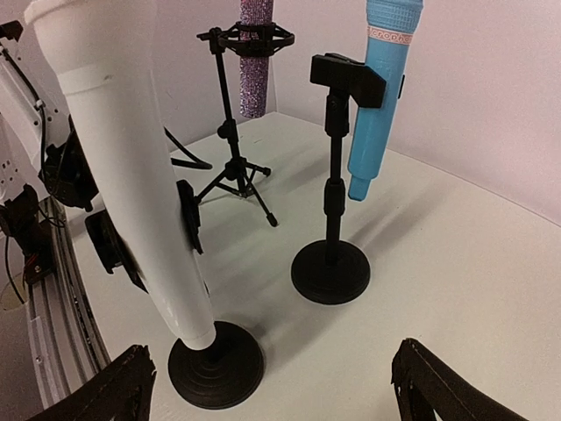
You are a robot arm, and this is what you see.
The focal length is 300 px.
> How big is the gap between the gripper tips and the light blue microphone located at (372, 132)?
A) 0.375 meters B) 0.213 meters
B
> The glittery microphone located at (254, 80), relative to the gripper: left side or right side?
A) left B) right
A
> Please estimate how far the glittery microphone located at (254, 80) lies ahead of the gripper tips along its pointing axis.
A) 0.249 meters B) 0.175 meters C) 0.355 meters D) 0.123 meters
C
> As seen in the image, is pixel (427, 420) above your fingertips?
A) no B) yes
A
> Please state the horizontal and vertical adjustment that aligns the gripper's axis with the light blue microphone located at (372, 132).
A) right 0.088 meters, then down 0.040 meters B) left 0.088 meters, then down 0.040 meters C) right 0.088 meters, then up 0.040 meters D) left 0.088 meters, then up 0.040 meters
C
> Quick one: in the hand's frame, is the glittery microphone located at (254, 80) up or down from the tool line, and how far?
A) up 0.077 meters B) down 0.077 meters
A
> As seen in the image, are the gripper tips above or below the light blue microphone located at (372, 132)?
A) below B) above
A
